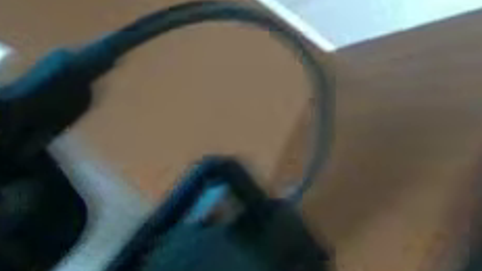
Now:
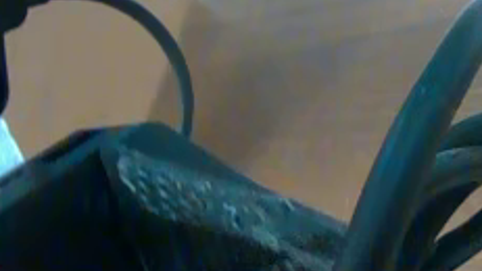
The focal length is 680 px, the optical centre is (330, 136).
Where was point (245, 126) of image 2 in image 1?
[375, 177]
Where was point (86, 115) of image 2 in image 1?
[223, 155]
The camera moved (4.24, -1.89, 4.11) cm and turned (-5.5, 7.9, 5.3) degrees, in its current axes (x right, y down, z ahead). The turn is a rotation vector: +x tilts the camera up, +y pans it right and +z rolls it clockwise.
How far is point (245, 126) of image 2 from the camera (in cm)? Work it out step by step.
In image 1: (375, 177)
Lens distortion: small
Without the rotation = (375, 177) rotated by (5.5, -7.9, -5.3) degrees = (282, 112)
Disparity in x = 282 - 245 = 37 px
Pixels from centre = 282 - 330 = -48 px
Depth = (focal length × move right - pixels from centre × move ahead) / disparity = (680 × 4.24 - (-48) × 4.11) / 37 = (2883.2 - (-197.28)) / 37 = 3080.48 / 37 = 83.3 cm
